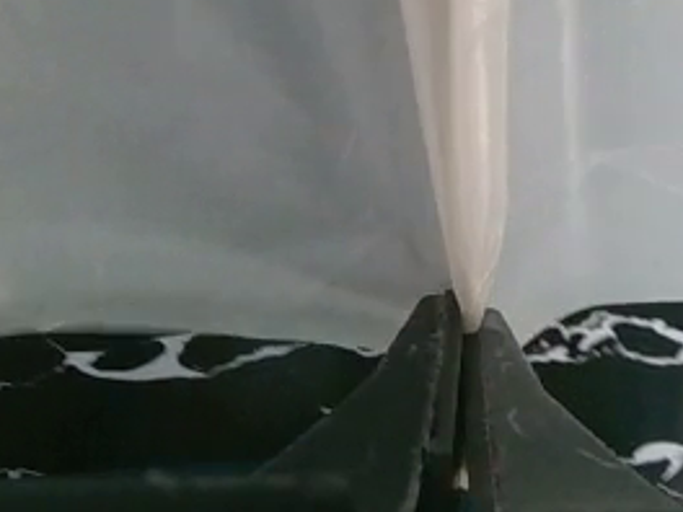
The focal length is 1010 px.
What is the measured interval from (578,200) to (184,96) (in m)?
0.061

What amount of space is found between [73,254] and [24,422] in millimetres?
49

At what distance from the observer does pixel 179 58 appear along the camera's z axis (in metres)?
0.142

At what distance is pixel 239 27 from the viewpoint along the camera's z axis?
13.7 cm

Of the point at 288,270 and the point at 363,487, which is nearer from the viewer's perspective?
the point at 363,487

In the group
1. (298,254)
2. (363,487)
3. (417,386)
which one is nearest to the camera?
(363,487)

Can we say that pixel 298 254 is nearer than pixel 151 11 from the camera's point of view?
No

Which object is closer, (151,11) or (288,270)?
(151,11)

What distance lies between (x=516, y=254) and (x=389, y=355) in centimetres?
5.2

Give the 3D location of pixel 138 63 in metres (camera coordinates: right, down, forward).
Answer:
(-0.028, -0.027, 0.143)

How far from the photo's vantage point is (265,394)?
193 mm

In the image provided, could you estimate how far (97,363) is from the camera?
7.45 inches

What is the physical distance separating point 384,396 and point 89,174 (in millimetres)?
73

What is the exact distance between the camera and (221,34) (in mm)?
139

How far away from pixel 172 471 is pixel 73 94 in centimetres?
9.2

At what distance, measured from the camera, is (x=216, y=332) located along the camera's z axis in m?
0.181

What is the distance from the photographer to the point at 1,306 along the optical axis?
0.589ft

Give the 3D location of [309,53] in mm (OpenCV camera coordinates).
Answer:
(-4, -28, 140)

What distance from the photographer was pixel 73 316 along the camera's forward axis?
18.0cm

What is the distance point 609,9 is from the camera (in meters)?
0.131

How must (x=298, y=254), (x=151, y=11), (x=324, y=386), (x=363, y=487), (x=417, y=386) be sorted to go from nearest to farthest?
(x=363, y=487) → (x=417, y=386) → (x=151, y=11) → (x=298, y=254) → (x=324, y=386)

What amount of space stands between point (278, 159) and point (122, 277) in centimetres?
3.7

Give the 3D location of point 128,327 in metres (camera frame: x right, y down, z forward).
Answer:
(-0.036, 0.012, 0.181)
